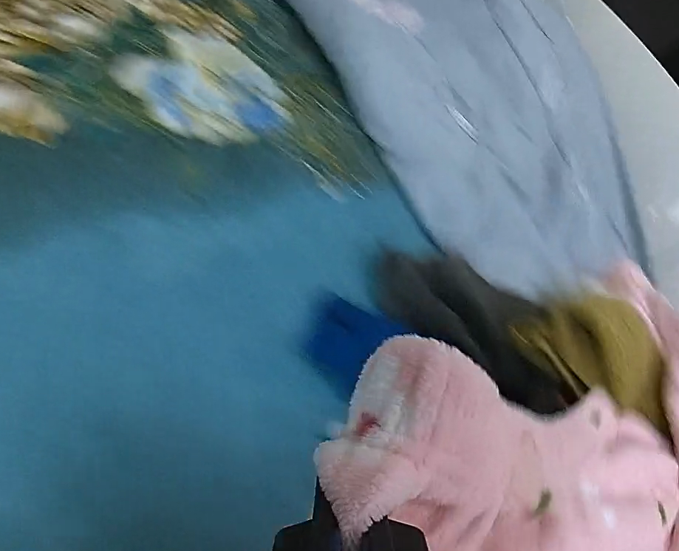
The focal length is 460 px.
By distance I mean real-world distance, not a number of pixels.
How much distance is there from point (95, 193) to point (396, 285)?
261mm

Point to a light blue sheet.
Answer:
(460,83)

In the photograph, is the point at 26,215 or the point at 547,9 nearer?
the point at 26,215

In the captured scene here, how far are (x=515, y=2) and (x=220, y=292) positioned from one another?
0.757m

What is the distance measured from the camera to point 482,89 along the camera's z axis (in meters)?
0.650

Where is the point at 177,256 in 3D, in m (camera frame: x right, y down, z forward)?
(-0.115, -0.017, 0.313)

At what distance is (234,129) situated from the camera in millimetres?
435

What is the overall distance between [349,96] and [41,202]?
44.0 cm

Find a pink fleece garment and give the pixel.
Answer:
[550, 491]

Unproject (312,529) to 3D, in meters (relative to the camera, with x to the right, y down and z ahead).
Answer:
(-0.006, 0.056, 0.090)

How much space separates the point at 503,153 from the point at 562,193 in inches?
4.61

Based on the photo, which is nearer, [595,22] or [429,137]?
[429,137]

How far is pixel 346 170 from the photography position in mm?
515

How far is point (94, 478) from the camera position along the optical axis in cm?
19.7

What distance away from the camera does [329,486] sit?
10.4 cm

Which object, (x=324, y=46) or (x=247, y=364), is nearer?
(x=247, y=364)

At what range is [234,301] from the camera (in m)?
0.321

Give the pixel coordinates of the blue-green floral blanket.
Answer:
(10, 380)

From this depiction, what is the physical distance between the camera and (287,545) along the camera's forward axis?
8.4cm

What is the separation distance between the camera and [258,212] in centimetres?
38.9
